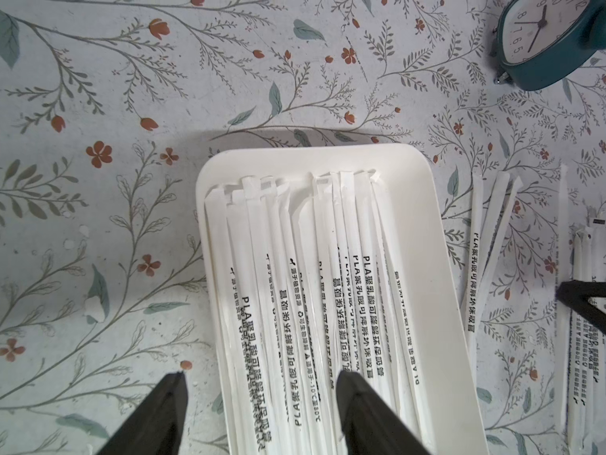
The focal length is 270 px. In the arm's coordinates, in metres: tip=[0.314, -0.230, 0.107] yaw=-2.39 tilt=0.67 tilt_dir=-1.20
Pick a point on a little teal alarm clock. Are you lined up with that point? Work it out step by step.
Little teal alarm clock: at (550, 33)
Going straight down, the gripper lands at: (236, 337)
Gap right in the picture ~ 0.308 m
Gap up in the picture ~ 0.261 m
Picture right, in the arm's axes = (cos(yaw), sin(yaw)) = (cos(-2.39), sin(-2.39)) = (-0.731, -0.683)
Picture up, in the arm's axes = (-sin(yaw), cos(yaw)) = (0.683, -0.731)
Move = gap right * picture right + gap up * picture up = 0.308 * (-0.731, -0.683) + 0.261 * (0.683, -0.731) = (-0.047, -0.401) m
Target = tip + move = (0.314, -0.230) + (-0.047, -0.401) = (0.267, -0.631) m
Distance to move = sqrt((-0.047)**2 + (-0.401)**2) = 0.404 m
Lined up (within 0.02 m)? 0.404 >= 0.02, so no
